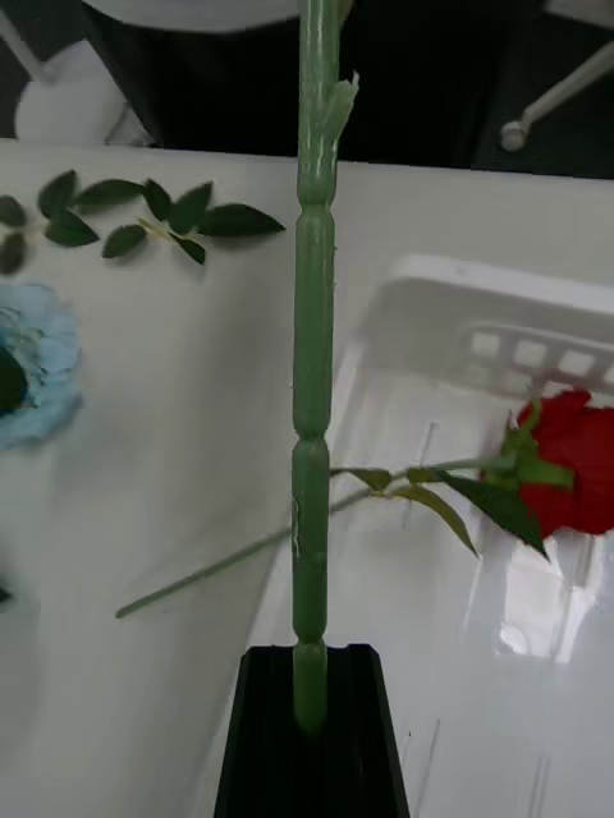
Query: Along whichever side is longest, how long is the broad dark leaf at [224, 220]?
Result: About 6.6cm.
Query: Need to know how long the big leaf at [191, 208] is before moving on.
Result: About 5.2cm.
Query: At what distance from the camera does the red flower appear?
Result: About 31.4cm.
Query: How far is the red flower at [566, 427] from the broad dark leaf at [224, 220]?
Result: About 31.3cm.
